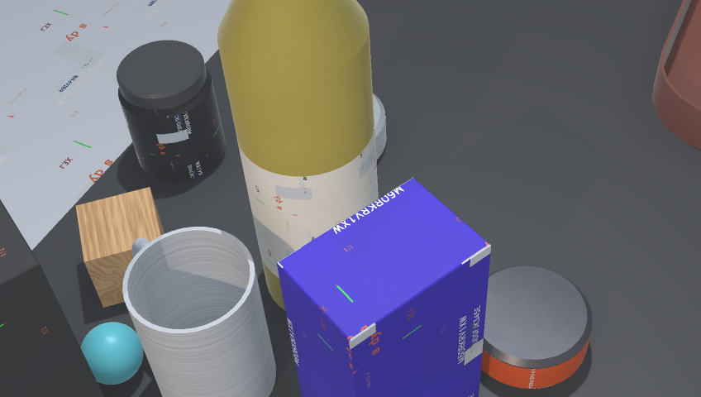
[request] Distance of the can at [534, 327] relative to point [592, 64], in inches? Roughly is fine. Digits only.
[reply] 13
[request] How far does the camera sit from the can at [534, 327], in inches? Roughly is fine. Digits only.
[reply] 26
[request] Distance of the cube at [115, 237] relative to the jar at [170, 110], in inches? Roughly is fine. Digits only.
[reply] 4
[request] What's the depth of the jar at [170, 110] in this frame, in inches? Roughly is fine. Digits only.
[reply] 29
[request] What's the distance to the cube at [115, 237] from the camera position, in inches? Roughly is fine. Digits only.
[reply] 27
